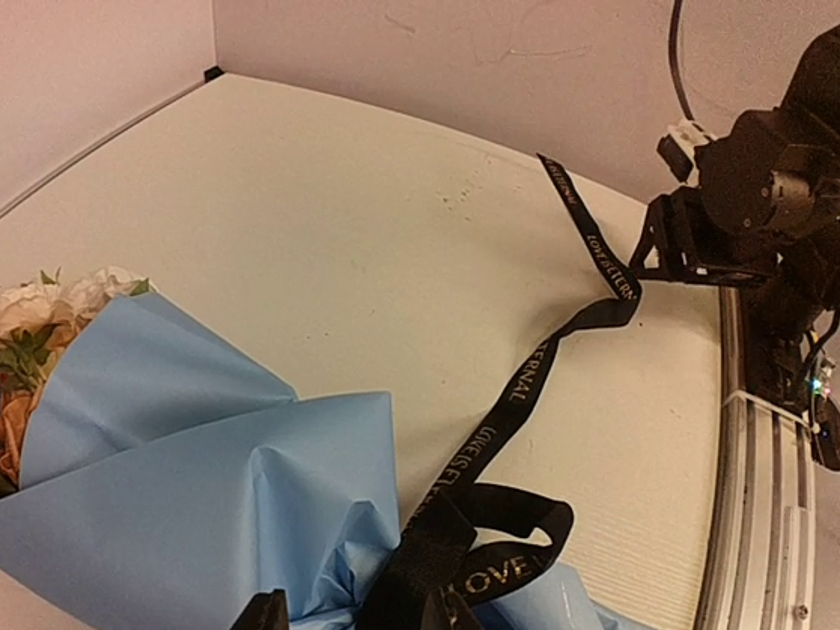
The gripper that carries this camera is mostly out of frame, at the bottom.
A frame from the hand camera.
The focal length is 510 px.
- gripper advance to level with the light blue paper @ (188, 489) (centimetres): 6.8
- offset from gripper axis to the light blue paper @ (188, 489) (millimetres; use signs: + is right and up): (-61, -28)
